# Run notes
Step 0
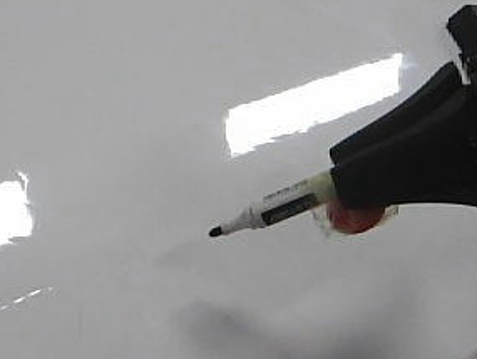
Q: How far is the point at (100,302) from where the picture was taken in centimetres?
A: 41.5 cm
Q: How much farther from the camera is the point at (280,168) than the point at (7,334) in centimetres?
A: 16.4 cm
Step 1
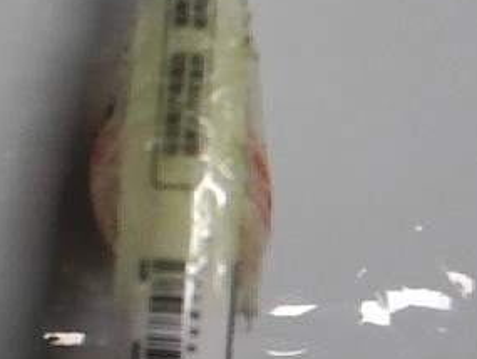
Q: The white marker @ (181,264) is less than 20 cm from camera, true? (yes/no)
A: yes
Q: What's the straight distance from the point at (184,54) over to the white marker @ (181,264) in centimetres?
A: 2.4 cm
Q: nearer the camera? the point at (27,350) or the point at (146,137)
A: the point at (146,137)
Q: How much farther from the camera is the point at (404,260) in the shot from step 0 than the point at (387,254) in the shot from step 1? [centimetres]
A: 40.7 cm
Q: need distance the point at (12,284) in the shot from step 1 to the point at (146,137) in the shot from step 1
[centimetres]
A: 3.4 cm
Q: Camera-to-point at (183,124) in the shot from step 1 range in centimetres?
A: 9.4 cm
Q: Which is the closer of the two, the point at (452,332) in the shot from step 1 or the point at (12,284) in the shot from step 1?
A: the point at (12,284) in the shot from step 1
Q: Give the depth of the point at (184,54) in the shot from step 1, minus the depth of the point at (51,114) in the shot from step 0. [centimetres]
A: -37.2 cm
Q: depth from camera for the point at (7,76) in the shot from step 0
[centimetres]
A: 46.7 cm
